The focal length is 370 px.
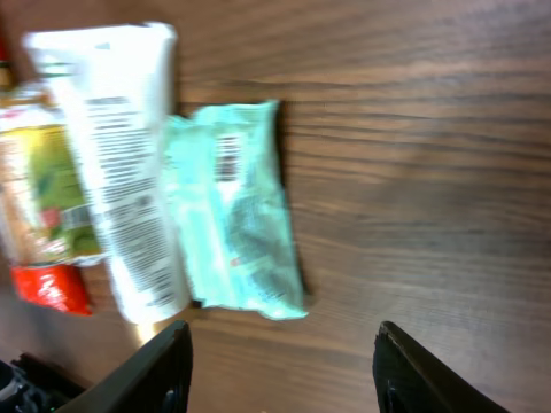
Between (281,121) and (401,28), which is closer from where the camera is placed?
(401,28)

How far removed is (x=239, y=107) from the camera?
19.5 cm

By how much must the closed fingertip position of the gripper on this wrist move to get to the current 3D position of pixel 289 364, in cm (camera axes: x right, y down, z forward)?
(0.9, 7.8, 17.1)

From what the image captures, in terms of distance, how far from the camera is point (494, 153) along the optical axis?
0.153 meters

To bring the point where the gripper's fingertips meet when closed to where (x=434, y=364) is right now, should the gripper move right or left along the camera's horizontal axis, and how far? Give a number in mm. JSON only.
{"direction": "right", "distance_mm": 29}

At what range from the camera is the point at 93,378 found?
18.51 inches

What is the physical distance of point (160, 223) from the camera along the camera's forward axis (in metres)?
0.244

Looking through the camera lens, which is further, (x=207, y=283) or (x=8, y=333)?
(x=8, y=333)

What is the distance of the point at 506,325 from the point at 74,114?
250 mm

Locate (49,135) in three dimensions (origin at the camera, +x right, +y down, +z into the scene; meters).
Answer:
(-0.160, -0.050, 0.265)

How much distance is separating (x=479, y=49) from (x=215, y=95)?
13.6cm

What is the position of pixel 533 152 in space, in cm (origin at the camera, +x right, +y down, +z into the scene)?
(10.3, -2.2, 14.5)

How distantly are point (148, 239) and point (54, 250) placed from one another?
10.8 centimetres

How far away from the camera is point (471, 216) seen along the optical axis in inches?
6.54

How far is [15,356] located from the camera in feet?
1.990

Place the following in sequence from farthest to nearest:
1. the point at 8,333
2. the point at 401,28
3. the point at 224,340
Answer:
the point at 8,333, the point at 224,340, the point at 401,28

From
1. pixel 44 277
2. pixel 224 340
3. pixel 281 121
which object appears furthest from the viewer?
pixel 44 277

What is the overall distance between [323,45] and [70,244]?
242 mm

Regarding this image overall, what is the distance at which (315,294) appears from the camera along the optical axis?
231mm

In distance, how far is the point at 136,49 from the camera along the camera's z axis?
0.692 feet

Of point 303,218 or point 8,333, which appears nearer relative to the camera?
point 303,218

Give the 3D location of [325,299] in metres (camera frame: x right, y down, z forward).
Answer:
(0.031, 0.057, 0.228)

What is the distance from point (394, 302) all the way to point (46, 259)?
0.321 m

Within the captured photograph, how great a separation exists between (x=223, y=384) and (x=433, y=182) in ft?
0.826

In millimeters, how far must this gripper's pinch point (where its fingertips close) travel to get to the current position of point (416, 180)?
112

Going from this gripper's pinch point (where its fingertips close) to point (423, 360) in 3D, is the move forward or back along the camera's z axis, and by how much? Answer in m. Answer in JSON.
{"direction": "back", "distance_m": 0.024}

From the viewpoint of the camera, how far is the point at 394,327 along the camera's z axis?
8.7 cm
